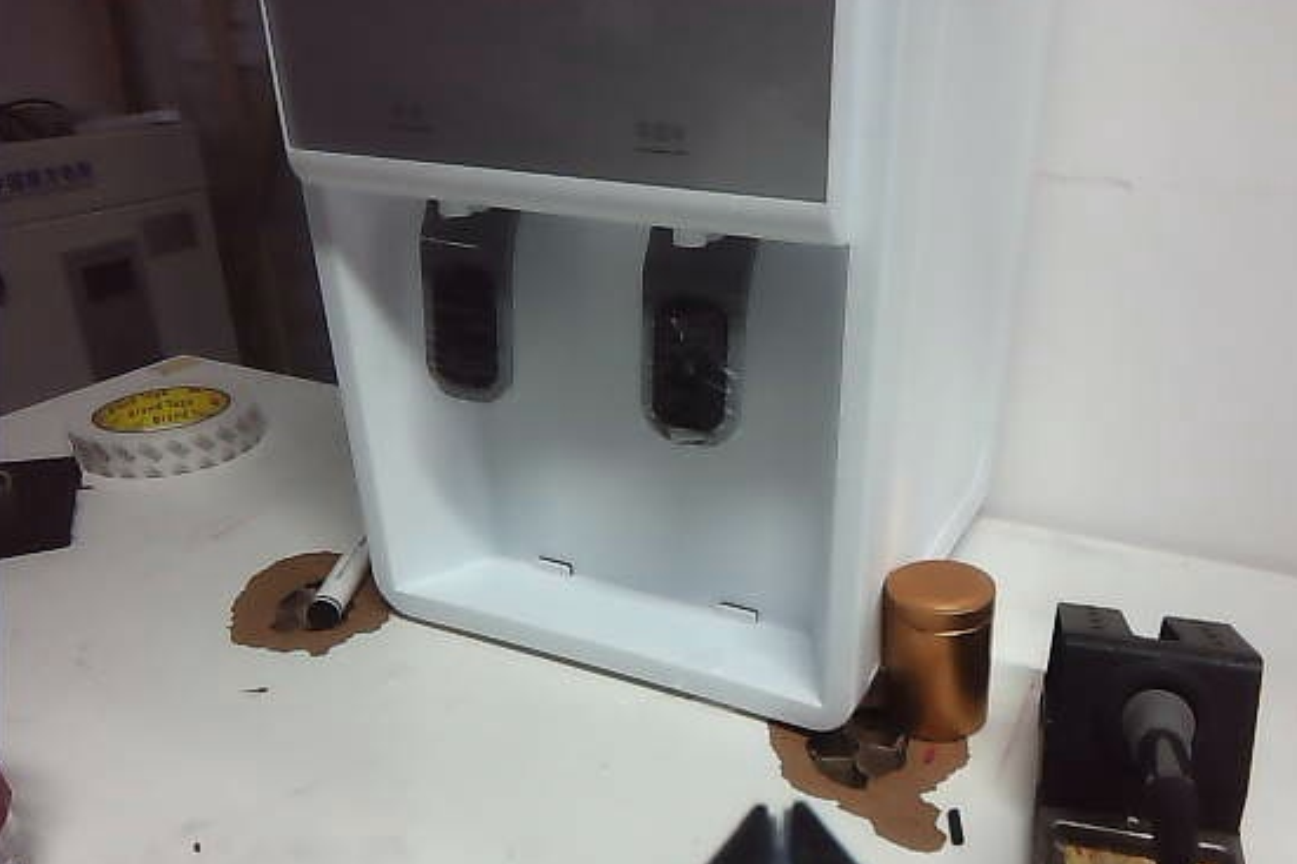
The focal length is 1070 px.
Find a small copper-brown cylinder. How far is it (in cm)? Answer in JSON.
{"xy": [938, 601], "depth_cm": 43.7}
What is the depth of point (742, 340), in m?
0.40
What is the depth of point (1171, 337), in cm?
56.7
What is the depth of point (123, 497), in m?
0.65
